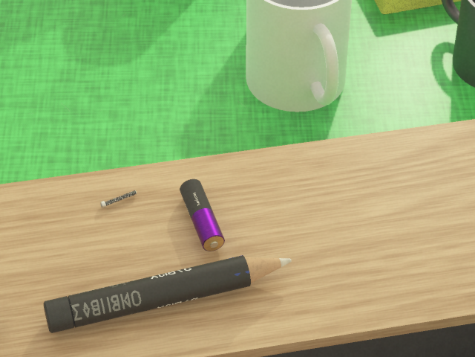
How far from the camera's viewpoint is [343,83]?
115.6 cm

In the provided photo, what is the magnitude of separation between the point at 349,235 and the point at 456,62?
1.277 feet

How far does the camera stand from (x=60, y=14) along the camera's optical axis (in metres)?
1.232

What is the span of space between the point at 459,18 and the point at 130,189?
16.51 inches

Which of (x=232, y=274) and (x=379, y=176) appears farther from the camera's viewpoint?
(x=379, y=176)

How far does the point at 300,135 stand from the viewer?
44.20 inches

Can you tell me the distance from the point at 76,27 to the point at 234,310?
1.645 ft

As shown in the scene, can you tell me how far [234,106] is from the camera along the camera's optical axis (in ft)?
3.763

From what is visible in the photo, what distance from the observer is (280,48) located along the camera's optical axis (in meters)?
1.095

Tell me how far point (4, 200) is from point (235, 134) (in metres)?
0.314

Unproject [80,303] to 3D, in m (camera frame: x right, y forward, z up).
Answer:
(-0.090, 0.769, -0.072)

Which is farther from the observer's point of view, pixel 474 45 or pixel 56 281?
pixel 474 45

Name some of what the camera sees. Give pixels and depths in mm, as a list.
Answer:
- mug [297, 51]: 1094 mm
- bolt [117, 199]: 846 mm

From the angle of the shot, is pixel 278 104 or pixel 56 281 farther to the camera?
pixel 278 104

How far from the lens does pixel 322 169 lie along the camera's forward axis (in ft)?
2.851

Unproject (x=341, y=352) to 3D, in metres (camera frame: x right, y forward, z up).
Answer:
(0.066, 0.844, -0.109)

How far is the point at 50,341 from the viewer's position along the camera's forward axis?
773 mm

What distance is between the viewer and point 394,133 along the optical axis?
892mm
